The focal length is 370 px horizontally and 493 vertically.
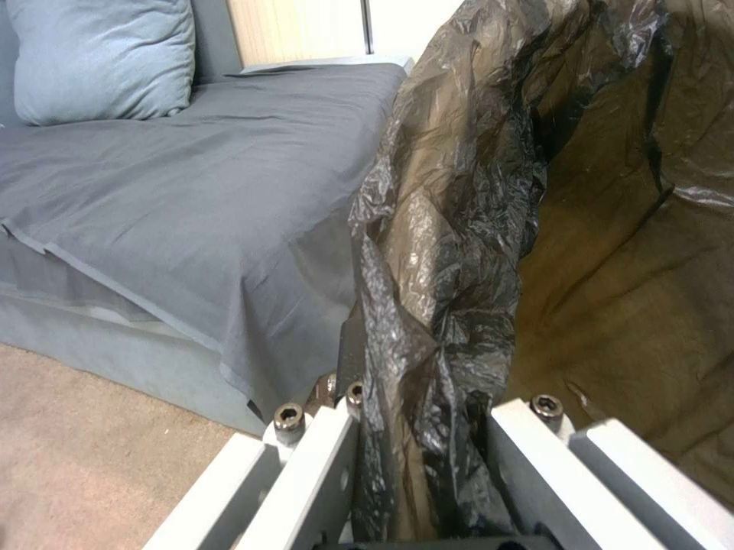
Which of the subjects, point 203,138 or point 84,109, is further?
point 84,109

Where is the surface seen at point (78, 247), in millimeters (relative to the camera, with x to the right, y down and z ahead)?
(-408, -36, 527)

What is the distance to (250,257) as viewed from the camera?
1.490ft

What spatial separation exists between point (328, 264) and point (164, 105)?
0.644 meters

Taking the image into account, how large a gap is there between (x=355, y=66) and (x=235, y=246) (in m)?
0.622

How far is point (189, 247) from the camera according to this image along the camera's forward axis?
47.3 cm

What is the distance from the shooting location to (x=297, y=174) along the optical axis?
582 millimetres

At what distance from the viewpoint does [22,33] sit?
1.027m

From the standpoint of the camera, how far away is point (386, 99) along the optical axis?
790 millimetres

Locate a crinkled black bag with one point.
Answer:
[459,230]

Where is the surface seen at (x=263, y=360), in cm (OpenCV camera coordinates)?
(-12.6, 7.4, 46.4)

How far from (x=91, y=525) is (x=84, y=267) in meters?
0.286

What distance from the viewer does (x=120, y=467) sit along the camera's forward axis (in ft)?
2.017

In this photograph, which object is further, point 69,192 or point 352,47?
point 352,47

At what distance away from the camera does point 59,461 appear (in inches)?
24.23

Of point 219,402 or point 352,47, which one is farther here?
point 352,47

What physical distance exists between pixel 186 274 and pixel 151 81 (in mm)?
655

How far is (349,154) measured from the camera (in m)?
0.638
